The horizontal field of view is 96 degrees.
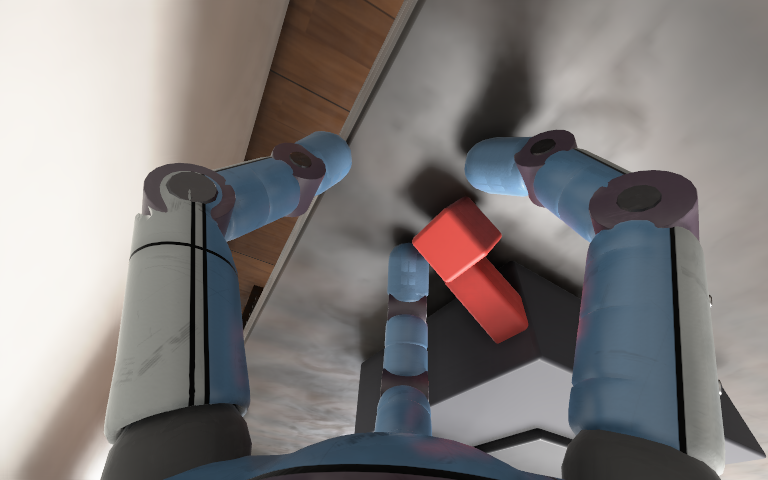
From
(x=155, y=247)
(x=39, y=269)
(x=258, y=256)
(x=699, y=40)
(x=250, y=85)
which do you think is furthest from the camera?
(x=258, y=256)

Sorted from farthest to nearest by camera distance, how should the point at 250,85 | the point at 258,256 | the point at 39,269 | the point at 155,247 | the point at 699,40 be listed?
the point at 258,256
the point at 250,85
the point at 39,269
the point at 699,40
the point at 155,247

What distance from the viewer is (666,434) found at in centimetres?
4.4

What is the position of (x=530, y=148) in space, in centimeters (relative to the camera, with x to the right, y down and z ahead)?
(4.2, -2.6, 10.0)

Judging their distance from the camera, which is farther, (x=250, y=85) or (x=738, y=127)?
(x=250, y=85)

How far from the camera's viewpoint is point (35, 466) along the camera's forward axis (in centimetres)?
39.9

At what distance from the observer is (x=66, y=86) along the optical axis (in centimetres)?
20.6

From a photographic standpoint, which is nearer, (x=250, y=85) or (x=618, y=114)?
(x=618, y=114)

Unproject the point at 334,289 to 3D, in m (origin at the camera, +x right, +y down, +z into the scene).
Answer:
(-0.027, 0.027, 0.188)

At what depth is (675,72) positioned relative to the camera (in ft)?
0.338

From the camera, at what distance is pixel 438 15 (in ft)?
0.314

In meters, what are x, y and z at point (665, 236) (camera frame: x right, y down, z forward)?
(0.050, -0.001, 0.061)

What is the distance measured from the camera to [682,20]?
9.4 centimetres

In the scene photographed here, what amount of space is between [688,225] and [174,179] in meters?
0.101

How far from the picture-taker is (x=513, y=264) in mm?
161

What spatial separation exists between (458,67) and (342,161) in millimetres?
46

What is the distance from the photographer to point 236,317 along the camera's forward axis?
0.064 metres

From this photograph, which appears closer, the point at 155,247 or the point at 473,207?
the point at 155,247

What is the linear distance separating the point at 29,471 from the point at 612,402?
59.7 centimetres

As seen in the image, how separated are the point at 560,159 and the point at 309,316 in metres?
0.164

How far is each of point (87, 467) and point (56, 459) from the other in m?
0.268

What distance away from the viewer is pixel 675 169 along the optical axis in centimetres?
12.6

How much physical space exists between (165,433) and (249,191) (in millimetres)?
53
